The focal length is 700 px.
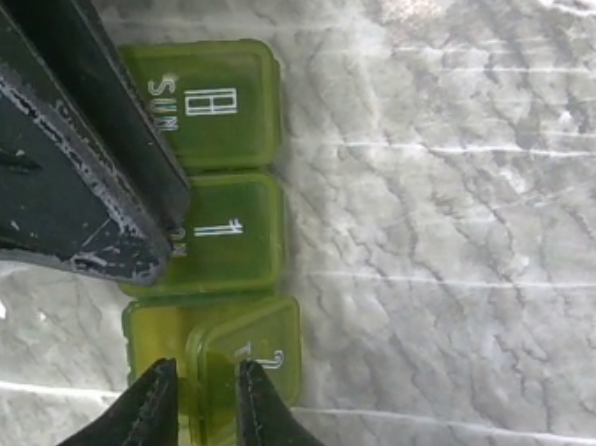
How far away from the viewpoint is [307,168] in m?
0.186

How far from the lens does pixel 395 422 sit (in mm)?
191

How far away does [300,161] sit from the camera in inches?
7.31

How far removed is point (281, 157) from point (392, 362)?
0.063 m

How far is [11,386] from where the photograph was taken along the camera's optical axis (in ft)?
0.671

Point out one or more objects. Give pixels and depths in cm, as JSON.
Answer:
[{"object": "strip", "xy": [224, 118], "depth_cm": 15.9}]

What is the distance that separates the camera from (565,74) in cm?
17.6

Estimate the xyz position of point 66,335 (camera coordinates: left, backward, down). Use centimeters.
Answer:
(6.9, -20.0, 3.4)

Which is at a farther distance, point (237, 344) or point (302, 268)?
point (302, 268)

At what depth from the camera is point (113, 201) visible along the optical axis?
126 millimetres

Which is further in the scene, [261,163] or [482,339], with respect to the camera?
[482,339]

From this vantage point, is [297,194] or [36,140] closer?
[36,140]

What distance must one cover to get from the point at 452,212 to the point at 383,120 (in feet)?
0.096

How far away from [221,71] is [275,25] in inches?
1.20

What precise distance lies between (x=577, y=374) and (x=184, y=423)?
0.336ft

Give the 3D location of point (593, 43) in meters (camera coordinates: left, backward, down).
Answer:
(-0.069, -0.174, -0.042)

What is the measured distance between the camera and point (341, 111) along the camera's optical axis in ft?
0.600

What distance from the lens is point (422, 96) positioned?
18.0cm
